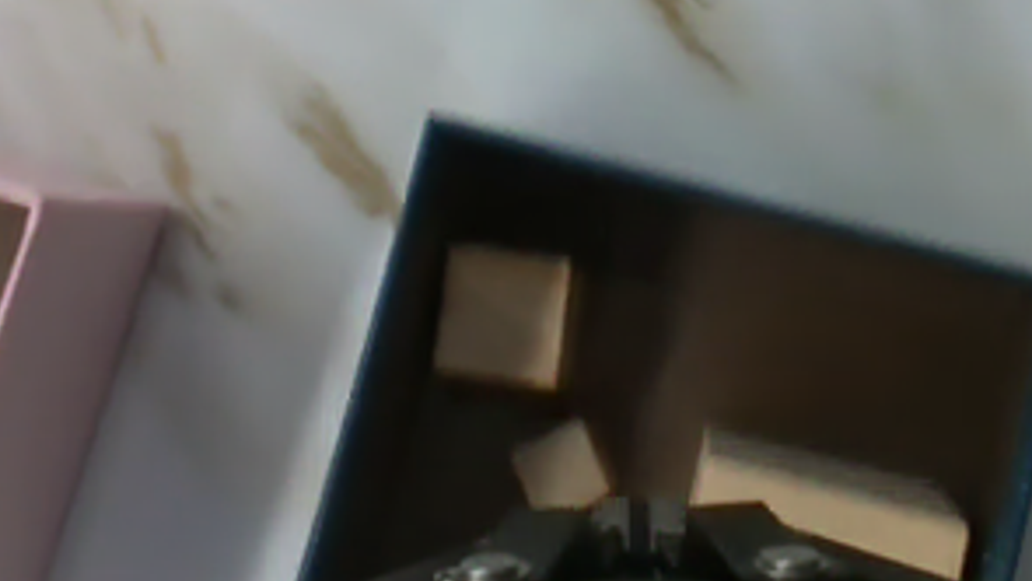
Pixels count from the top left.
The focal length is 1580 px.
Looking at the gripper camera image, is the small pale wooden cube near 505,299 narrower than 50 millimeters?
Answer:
yep
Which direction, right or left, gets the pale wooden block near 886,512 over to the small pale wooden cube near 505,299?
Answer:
left
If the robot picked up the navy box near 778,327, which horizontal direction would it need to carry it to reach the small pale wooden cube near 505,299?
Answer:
left
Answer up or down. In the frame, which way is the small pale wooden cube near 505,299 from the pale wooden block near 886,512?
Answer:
up
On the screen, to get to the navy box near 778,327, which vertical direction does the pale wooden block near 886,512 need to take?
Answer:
up
